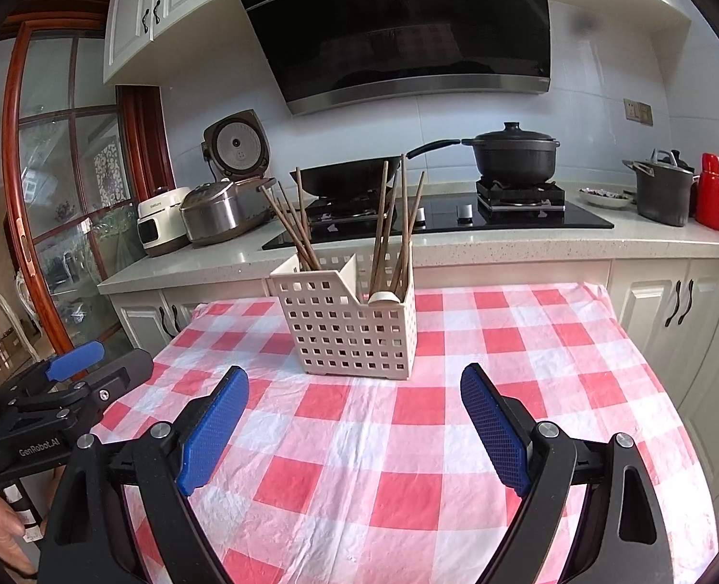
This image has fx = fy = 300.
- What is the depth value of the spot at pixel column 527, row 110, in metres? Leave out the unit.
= 0.782
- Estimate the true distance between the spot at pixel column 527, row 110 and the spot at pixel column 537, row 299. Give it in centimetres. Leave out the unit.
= 79.5
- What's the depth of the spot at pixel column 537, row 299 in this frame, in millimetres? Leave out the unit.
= 445
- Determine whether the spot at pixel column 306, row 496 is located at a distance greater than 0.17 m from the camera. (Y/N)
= Y
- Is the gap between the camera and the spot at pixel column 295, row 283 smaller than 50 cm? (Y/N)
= Y
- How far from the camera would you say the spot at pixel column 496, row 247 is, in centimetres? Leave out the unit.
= 46.3
